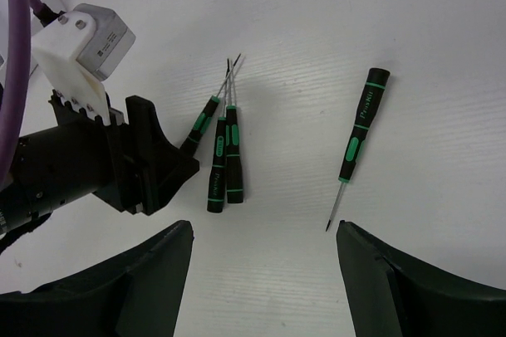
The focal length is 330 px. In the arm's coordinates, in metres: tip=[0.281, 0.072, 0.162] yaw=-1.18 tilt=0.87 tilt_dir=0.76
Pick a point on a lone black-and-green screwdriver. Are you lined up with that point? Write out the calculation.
Lone black-and-green screwdriver: pixel (359, 137)
Spot straight below the gripper: (336, 193)
Error right in the image ≈ 0.021 m
Error up in the image ≈ 0.049 m
Image right, in the arm's axes = (cos(yaw), sin(yaw)) = (cos(-1.18), sin(-1.18)) = (0.381, -0.925)
Image up, in the arm's axes = (-sin(yaw), cos(yaw)) = (0.925, 0.381)
Move = error right * image right + error up * image up = 0.021 * (0.381, -0.925) + 0.049 * (0.925, 0.381) = (0.053, -0.001) m
New position = tip + move = (0.281, 0.072) + (0.053, -0.001) = (0.334, 0.071) m
Length of the move = sqrt(0.053^2 + (-0.001)^2) = 0.053 m
Lined up (within 0.02 m)? 0.053 >= 0.02, so no
